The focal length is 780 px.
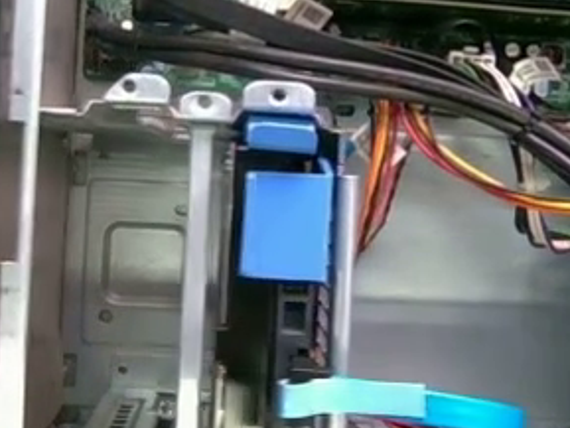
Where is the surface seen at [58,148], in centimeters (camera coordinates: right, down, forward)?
(-9.0, -2.6, 30.8)

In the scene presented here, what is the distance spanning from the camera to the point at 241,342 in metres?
0.20

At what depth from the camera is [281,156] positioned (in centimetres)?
19.1

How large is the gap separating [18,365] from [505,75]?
0.23 m

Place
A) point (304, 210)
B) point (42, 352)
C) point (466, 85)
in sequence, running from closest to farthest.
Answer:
point (304, 210), point (466, 85), point (42, 352)

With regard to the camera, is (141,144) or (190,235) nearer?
(190,235)

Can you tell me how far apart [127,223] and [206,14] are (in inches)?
4.53

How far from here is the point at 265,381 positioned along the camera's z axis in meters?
0.20

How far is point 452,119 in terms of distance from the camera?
1.131 feet

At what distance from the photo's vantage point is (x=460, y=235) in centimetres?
35.2

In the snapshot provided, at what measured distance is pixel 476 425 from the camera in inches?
7.37

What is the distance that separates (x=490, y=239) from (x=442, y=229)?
22mm

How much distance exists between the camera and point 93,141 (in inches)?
13.22

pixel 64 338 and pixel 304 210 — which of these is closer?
pixel 304 210

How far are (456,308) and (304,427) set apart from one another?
0.557 ft

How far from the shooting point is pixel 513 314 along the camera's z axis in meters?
0.36

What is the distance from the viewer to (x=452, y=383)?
0.35 m

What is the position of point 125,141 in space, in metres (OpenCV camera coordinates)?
(-0.069, -0.032, 0.336)

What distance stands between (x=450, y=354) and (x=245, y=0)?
0.613 ft

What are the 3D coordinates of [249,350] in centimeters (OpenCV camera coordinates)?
(-0.9, 3.3, 19.5)

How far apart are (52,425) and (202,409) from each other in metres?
0.14

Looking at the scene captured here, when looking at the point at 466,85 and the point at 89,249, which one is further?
the point at 89,249

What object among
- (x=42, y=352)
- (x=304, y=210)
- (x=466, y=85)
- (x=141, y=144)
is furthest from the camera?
(x=141, y=144)
